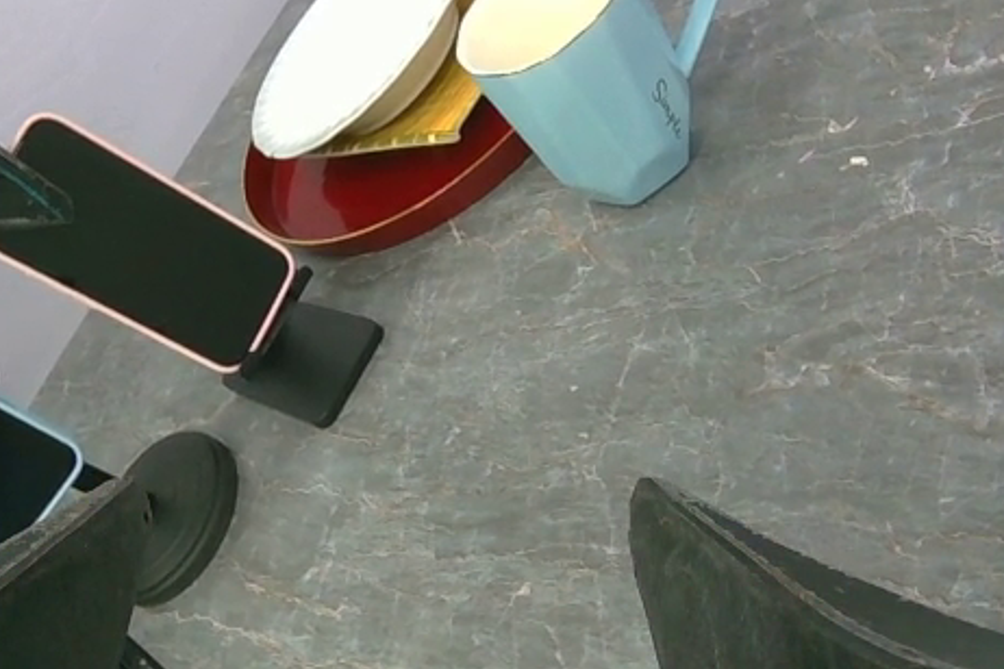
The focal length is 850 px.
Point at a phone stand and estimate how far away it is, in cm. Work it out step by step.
Pixel: (307, 368)
Endpoints: (273, 408), (339, 312)
Size in pixels = sqrt((339 - 273)^2 + (408 - 312)^2) = 116 px
Physical size: about 7.1 cm
Distance = focal length * physical size / size in pixels = 850 * 7.1 / 116 = 52.0 cm
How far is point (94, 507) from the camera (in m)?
0.126
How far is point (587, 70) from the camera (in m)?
0.351
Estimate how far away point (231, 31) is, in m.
0.885
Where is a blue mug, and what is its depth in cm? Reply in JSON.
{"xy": [563, 42], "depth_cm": 34.2}
